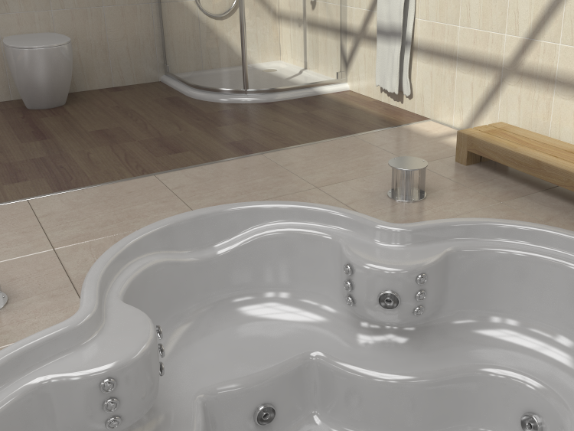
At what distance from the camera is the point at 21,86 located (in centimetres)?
377

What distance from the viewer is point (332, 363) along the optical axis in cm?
231

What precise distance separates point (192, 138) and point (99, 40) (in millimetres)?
1352

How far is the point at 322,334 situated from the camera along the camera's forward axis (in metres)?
2.44

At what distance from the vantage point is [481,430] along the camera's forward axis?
7.50 feet

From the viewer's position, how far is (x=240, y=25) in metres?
3.78

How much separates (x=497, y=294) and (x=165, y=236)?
1165 millimetres

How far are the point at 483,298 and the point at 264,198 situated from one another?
0.88 m

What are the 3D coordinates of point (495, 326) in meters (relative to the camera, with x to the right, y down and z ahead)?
(0.73, 0.39, 2.35)

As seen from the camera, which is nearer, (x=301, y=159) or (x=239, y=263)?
(x=239, y=263)

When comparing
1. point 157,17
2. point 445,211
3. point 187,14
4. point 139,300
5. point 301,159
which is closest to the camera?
point 139,300

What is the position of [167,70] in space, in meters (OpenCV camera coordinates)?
(-0.77, -0.94, 4.43)

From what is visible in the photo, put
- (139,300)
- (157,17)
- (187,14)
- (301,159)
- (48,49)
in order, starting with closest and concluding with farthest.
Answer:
1. (139,300)
2. (301,159)
3. (48,49)
4. (187,14)
5. (157,17)

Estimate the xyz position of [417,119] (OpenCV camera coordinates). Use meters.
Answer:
(0.69, -0.51, 3.54)

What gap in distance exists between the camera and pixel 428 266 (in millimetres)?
2186

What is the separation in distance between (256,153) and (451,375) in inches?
53.3

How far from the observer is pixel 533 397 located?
216 cm

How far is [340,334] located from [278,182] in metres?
0.68

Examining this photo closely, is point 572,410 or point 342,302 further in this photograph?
point 342,302

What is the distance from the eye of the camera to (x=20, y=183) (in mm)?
2825

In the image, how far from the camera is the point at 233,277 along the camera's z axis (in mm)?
2529

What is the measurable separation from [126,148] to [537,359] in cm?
201

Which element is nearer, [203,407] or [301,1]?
[203,407]
